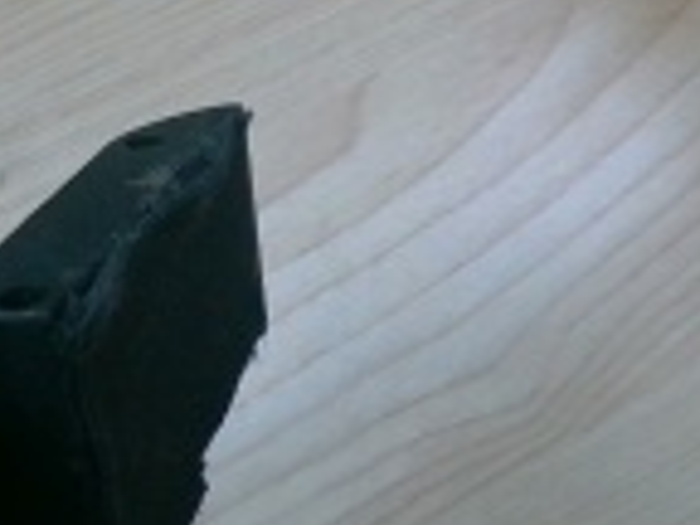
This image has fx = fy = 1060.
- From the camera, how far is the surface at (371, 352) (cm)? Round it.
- ~19 centimetres
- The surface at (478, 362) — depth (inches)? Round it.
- ~7 inches
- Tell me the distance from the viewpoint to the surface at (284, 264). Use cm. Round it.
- ~20 centimetres
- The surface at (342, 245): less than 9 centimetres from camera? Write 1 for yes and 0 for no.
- 0
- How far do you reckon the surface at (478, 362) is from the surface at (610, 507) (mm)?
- ~34 millimetres
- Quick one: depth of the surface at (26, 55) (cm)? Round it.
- ~23 centimetres
